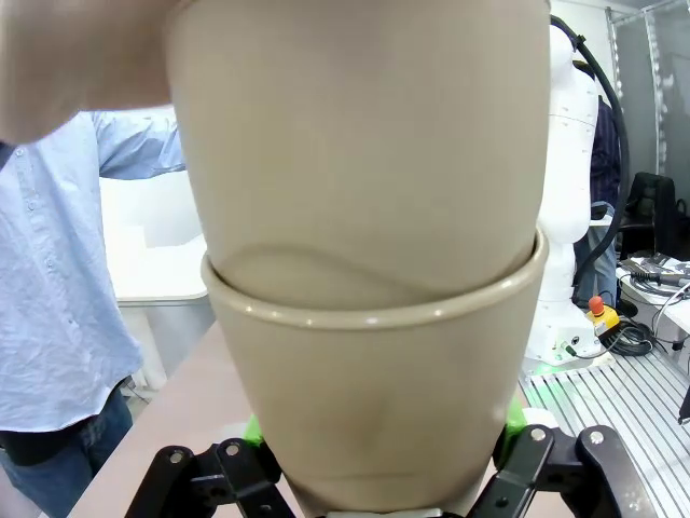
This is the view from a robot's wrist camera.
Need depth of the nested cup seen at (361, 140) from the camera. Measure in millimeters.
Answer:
~53 mm
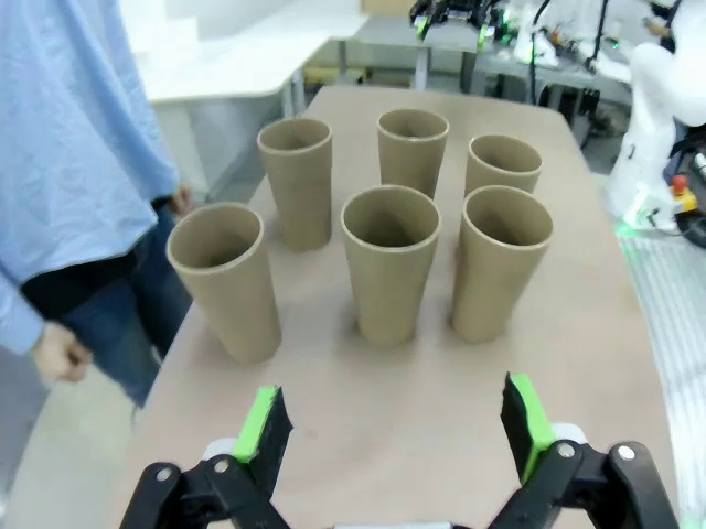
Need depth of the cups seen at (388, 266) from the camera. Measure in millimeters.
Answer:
~321 mm
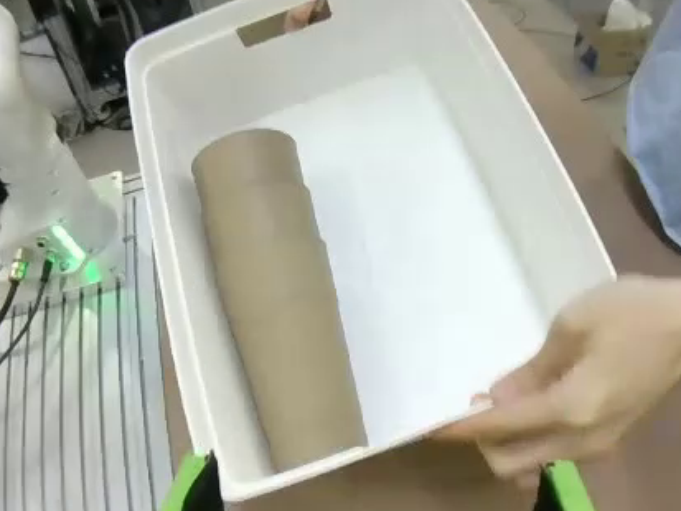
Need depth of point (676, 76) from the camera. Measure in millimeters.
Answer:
~537 mm
